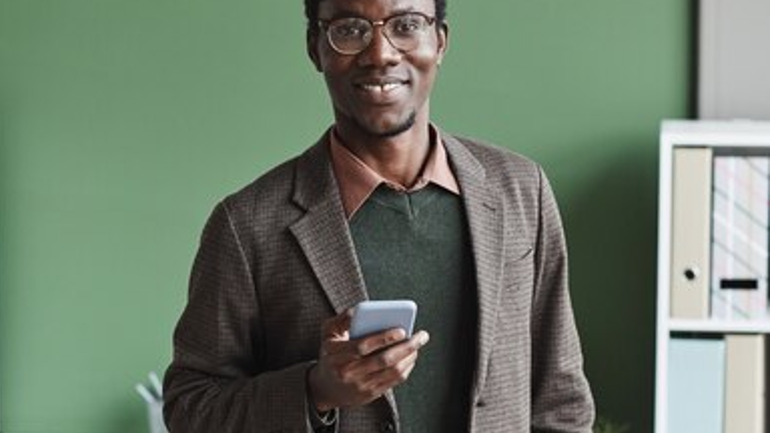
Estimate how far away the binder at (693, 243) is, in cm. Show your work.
Opposite edges: (692, 147), (689, 319)
Real size ≈ 31.9 cm
Size in the image = sqrt((692 - 689)^2 + (319 - 147)^2) = 172 px
Focal length ≈ 1940 px
Depth = focal length * real size / size in the image = 1940 * 31.9 / 172 = 359.8 cm
